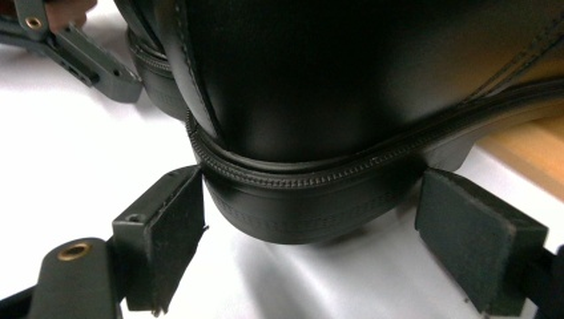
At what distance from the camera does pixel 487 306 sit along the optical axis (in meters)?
0.067

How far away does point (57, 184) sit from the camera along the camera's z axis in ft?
0.533

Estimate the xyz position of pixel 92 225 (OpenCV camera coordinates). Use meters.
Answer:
(-0.096, 0.034, 0.145)

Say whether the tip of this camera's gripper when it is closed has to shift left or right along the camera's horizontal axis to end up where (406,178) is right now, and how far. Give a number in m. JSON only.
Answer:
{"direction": "right", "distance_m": 0.028}

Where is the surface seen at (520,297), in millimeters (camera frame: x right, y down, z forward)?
(54, 31, 64)

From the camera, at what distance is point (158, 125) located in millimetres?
175

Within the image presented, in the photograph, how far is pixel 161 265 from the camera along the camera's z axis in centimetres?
6.8

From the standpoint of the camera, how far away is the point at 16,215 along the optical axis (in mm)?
154

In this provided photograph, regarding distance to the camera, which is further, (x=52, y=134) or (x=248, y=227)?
(x=52, y=134)

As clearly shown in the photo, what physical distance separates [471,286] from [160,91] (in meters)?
0.162

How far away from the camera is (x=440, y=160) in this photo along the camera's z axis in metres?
0.091

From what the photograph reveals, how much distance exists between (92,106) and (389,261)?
202 millimetres

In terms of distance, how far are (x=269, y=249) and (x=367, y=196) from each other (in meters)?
0.061

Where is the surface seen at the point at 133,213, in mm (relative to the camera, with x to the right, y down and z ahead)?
(-33, 12, 65)

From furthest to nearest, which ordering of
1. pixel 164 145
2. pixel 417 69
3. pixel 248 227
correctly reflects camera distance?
1. pixel 164 145
2. pixel 248 227
3. pixel 417 69

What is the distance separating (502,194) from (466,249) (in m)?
0.073

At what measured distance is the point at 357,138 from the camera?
2.82 inches

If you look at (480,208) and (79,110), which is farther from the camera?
(79,110)

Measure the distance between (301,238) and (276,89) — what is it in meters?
0.044

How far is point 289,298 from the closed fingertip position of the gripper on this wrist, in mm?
50

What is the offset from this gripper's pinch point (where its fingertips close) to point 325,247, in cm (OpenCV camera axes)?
(1.0, 3.1, 1.1)

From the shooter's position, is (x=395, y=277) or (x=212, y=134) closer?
(x=212, y=134)

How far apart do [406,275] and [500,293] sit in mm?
52

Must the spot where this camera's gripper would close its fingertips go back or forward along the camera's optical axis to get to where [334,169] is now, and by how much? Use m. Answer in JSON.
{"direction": "back", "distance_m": 0.038}

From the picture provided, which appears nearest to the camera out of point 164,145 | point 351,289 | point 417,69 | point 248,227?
point 417,69

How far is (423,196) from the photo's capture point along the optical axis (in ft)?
0.294

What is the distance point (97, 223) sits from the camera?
0.145 meters
